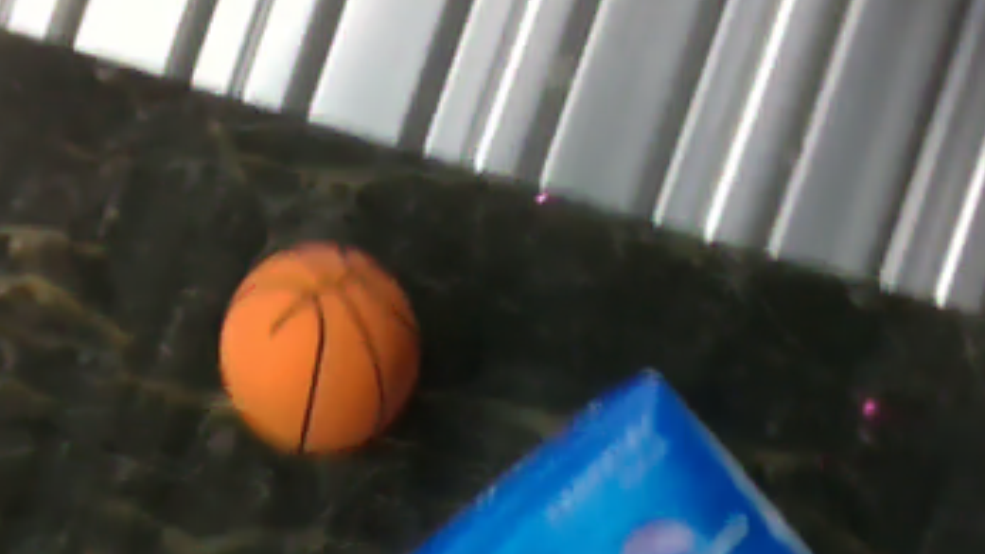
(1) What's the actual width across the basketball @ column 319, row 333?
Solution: around 5.8 cm
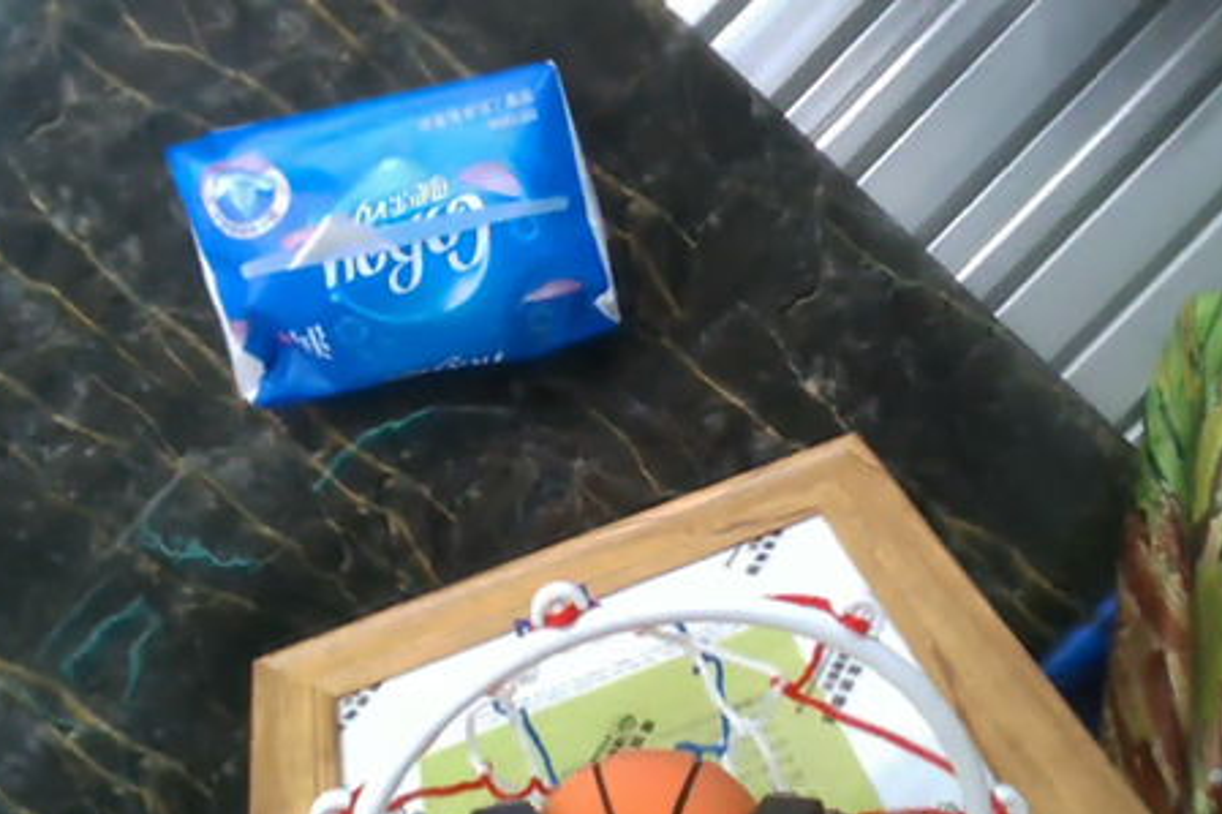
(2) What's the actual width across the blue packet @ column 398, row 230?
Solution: around 9.6 cm
